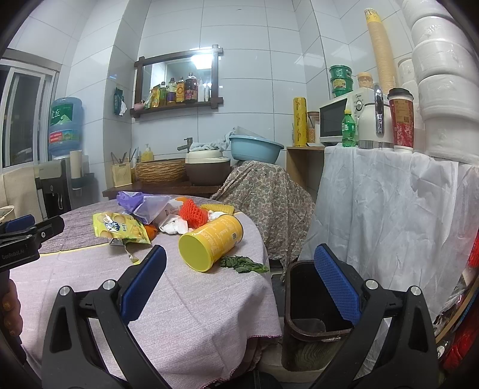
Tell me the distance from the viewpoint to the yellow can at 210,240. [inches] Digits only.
11
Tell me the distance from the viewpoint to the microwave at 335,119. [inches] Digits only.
32
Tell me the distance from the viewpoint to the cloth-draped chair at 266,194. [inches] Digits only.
38
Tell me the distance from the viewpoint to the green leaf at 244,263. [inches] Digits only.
12
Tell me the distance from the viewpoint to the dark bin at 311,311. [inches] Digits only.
23
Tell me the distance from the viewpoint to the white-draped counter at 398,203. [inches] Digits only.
13
